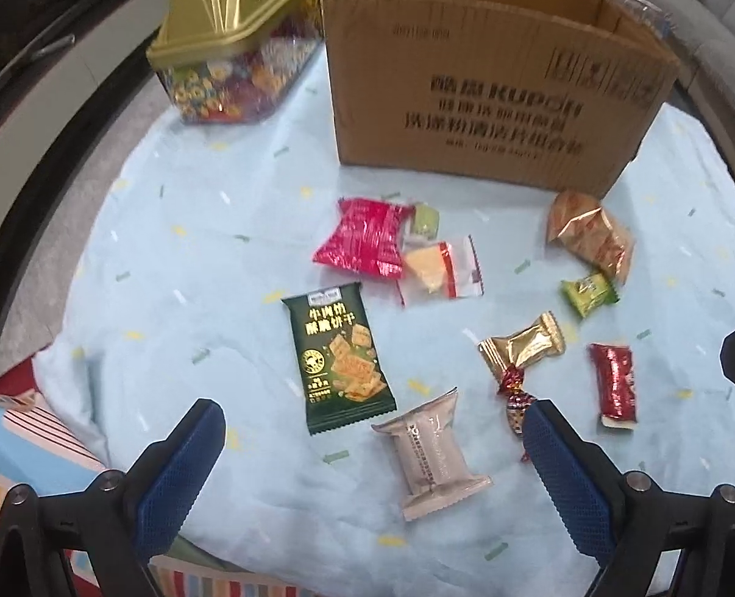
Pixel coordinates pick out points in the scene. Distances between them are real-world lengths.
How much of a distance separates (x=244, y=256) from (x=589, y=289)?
0.253m

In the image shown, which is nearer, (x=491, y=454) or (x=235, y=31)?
(x=491, y=454)

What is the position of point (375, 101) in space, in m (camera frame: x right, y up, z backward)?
(0.005, 0.135, -0.231)

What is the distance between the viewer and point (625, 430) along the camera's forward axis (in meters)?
0.200

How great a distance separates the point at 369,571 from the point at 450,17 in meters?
0.321

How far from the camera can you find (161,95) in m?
1.094

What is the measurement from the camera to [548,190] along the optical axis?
0.931 feet

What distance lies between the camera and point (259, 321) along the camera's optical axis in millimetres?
247

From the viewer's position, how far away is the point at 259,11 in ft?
0.844

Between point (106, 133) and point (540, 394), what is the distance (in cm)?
150.7

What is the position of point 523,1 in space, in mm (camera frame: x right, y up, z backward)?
(140, 271, -239)

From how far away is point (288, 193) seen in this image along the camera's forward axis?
292 mm

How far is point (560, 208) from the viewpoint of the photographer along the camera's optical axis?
0.254 metres

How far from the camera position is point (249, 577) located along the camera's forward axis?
230 millimetres

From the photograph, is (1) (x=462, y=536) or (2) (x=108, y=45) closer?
(1) (x=462, y=536)

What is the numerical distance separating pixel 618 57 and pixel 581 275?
0.530ft

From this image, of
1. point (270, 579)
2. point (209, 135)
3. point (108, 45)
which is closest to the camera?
point (270, 579)

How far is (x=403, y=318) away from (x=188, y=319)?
154 millimetres

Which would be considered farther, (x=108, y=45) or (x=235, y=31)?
(x=108, y=45)

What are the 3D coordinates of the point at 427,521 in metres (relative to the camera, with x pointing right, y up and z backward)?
(0.034, -0.130, -0.189)

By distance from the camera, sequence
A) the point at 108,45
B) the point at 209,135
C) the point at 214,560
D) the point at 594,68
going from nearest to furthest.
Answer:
1. the point at 594,68
2. the point at 214,560
3. the point at 209,135
4. the point at 108,45

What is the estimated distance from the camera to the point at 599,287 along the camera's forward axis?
23.1 centimetres

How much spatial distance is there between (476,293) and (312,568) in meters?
0.208
